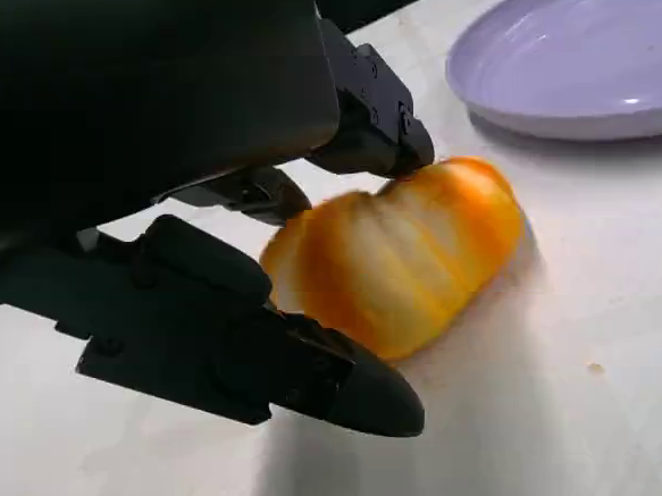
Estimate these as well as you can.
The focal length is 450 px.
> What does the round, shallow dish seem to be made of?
Probably plastic
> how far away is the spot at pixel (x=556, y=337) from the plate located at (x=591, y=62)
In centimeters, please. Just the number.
17.4
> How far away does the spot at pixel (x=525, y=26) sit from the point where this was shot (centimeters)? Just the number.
28.0
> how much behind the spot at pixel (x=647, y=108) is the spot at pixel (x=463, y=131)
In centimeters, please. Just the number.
9.6
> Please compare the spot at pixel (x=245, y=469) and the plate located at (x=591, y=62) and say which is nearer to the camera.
spot at pixel (x=245, y=469)
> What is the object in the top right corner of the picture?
A light purple plate
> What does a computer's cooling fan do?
It moves air over hot parts to keep them from overheating.
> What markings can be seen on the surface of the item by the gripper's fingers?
It has pale, whitish stripes and patches between orange-brown areas.
